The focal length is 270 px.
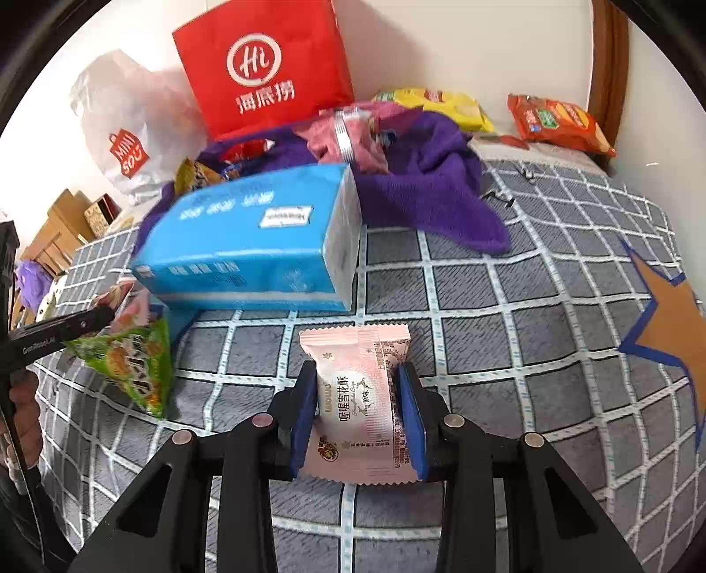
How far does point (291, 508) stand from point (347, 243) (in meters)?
0.14

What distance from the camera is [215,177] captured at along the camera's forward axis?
0.811ft

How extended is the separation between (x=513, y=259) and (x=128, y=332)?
0.868 ft

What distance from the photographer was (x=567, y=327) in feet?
0.41

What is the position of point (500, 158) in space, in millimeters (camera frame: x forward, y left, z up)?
(257, -167, 167)

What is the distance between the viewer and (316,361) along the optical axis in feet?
0.37

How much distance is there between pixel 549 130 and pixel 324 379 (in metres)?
0.45

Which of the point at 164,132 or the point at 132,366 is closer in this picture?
the point at 132,366

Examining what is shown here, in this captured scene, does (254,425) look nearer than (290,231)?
Yes

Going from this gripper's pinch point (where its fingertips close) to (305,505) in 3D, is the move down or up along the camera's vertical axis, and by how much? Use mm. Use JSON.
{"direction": "down", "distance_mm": 54}

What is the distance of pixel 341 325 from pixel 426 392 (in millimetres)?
75

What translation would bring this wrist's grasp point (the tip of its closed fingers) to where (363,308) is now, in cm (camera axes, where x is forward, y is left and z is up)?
(3.1, -0.2, 3.1)

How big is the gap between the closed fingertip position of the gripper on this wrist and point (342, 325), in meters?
0.04

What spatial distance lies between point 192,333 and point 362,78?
1.468 feet

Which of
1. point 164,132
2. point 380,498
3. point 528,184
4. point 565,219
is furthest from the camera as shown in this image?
point 164,132

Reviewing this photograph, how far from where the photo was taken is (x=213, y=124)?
323mm

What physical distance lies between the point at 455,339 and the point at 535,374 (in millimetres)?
49

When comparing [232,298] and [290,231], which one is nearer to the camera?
[290,231]

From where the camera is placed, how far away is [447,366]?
0.13m

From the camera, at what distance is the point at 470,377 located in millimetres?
125

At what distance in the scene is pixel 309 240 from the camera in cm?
12.0

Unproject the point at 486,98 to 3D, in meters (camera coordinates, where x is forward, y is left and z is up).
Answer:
(0.337, -0.223, 0.349)

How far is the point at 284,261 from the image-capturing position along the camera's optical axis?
0.12m

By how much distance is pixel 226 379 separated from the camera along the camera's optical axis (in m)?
0.14

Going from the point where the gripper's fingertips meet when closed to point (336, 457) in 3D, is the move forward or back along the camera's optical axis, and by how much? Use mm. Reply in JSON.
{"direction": "back", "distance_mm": 37}

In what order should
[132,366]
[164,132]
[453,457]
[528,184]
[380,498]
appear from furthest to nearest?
[164,132]
[528,184]
[132,366]
[380,498]
[453,457]

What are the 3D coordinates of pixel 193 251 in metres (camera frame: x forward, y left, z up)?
(0.133, 0.094, 0.027)
